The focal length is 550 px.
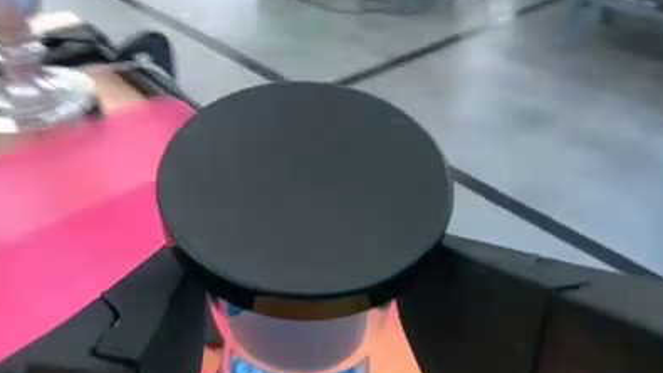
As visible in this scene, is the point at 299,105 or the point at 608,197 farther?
the point at 608,197

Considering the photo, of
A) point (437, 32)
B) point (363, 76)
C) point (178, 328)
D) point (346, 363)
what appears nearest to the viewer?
point (178, 328)

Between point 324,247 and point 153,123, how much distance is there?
0.370 meters

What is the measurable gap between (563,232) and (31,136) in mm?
1618

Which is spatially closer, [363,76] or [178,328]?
[178,328]

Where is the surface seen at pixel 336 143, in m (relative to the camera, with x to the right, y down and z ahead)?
(0.001, -0.007, 0.090)

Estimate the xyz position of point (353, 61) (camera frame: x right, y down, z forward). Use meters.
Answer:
(0.098, -0.605, 2.654)

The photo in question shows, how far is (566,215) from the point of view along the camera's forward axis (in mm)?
1814

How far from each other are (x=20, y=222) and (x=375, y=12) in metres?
3.111

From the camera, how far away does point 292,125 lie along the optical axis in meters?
0.092

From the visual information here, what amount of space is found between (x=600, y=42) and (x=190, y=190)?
129.45 inches

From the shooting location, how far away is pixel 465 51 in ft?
9.315

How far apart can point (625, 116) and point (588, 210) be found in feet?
2.386

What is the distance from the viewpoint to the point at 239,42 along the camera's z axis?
2765 millimetres

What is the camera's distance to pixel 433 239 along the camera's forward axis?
8.0 centimetres

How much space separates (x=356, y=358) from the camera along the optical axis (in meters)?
0.102

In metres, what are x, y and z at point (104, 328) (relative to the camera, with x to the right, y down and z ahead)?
(-0.027, 0.017, 0.063)

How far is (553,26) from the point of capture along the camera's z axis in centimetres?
316.3

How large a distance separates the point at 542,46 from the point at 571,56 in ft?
0.542

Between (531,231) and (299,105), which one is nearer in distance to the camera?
(299,105)

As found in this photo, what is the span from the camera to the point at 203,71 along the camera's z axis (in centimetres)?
250.4

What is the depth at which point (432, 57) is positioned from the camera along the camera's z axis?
2.741m

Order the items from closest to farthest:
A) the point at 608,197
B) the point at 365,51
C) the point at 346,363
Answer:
the point at 346,363, the point at 608,197, the point at 365,51
